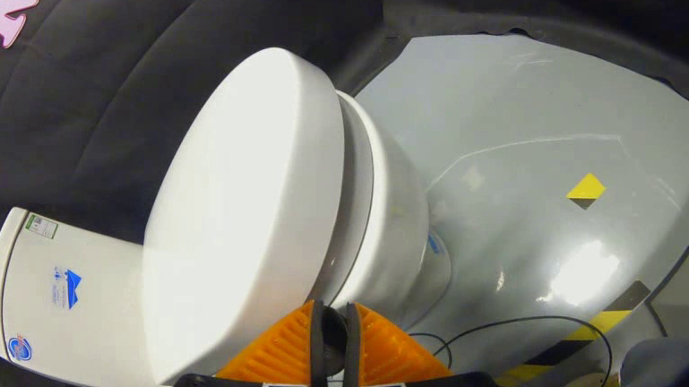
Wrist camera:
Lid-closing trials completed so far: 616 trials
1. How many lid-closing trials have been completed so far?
616 trials
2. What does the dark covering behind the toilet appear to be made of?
It appears to be made of black fabric.
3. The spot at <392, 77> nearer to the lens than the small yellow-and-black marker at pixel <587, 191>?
no
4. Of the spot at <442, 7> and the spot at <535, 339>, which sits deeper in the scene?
the spot at <442, 7>
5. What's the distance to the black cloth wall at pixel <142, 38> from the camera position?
45.1 cm
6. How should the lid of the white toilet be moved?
It should be raised or lowered slowly by its front edge so that it does not slam.
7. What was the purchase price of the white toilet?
The price of the toilet cannot be determined from the photo.
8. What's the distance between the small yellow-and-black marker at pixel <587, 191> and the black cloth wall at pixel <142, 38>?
89.1 cm
